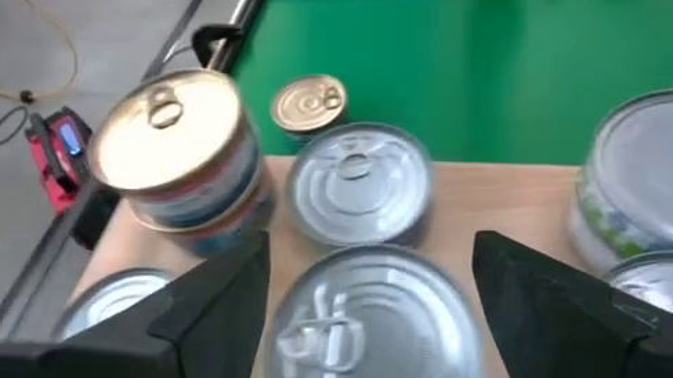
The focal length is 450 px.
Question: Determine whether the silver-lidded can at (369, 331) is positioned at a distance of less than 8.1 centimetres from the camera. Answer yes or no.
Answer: No

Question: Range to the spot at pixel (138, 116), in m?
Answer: Roughly 0.249 metres

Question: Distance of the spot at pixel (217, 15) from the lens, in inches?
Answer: Roughly 89.1 inches

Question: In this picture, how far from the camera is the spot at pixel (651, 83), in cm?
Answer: Roughly 46.8 centimetres

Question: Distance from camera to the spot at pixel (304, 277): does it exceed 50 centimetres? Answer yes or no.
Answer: No

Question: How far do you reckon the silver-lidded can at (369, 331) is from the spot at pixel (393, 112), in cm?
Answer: Roughly 37.6 centimetres

